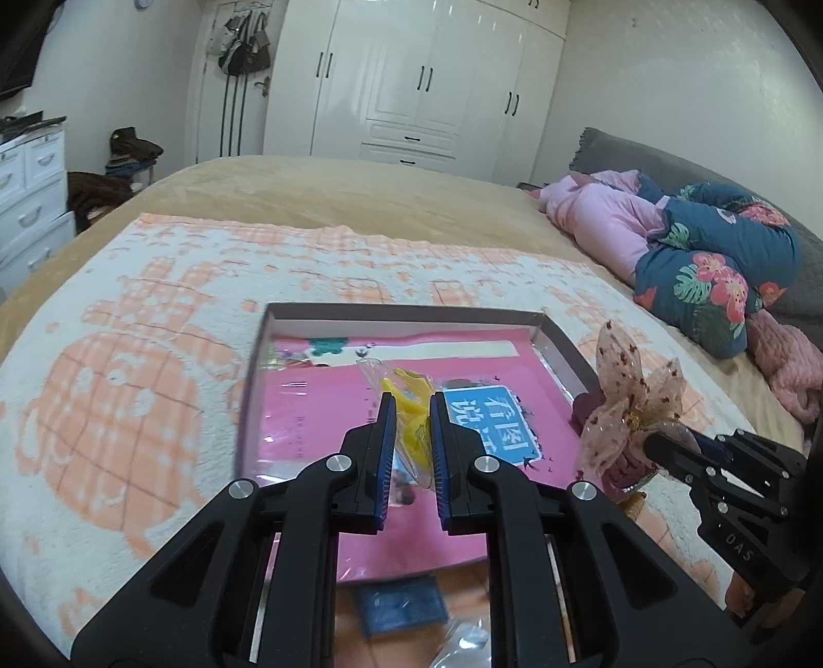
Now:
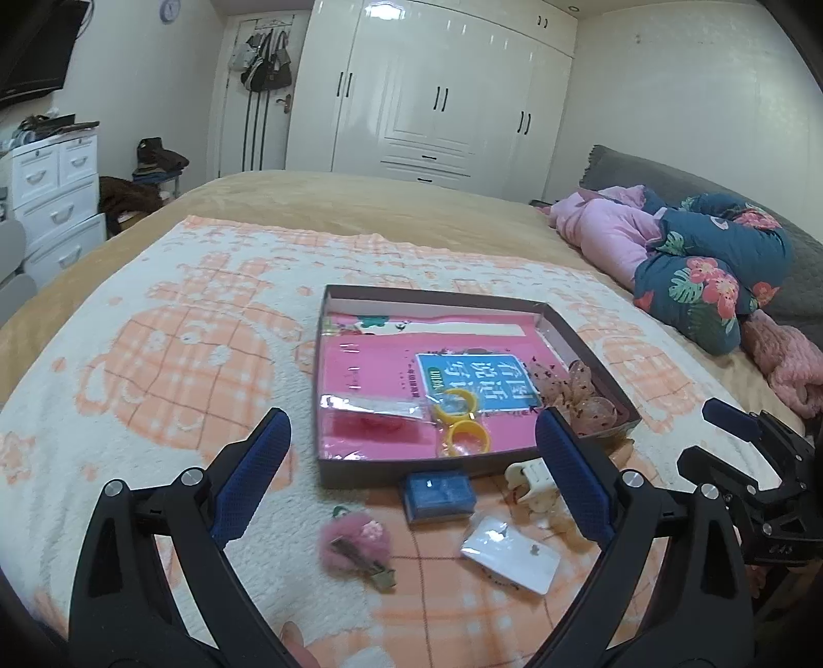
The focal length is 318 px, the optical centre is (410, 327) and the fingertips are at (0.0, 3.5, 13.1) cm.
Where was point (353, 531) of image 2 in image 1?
out of view
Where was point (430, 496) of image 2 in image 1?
[388, 617]
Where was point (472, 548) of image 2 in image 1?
[442, 666]
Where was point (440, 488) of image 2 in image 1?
[401, 605]
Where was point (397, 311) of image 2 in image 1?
[359, 331]
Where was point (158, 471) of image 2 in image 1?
[88, 554]
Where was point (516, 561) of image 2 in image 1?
out of view
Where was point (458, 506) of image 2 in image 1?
[424, 623]
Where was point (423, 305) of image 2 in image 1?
[390, 323]
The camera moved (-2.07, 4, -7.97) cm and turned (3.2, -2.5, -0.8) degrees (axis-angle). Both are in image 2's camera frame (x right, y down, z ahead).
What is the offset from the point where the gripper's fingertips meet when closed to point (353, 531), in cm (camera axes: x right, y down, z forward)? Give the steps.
Match in image 1: out of view, so can't triangulate
Depth ~ 13.8 cm
Right of the camera ~ -3.0 cm
Down from the camera ~ 10.6 cm
Offset = (right, down, depth) - fingertips = (-3.0, 10.6, 13.8) - (0.0, 3.5, 13.1) = (-3.0, 7.1, 0.7) cm
Would the fingertips close on that exact spot? no
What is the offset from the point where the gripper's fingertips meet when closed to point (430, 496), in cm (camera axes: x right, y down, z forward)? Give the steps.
Match in image 1: (388, 617)
Lens distortion: too large to triangulate
Depth ~ 17.6 cm
Right of the camera ~ 1.2 cm
Down from the camera ~ 10.4 cm
Offset = (right, down, depth) - fingertips = (1.2, 10.4, 17.6) - (0.0, 3.5, 13.1) = (1.2, 6.9, 4.5) cm
Would the fingertips close on that exact spot? no
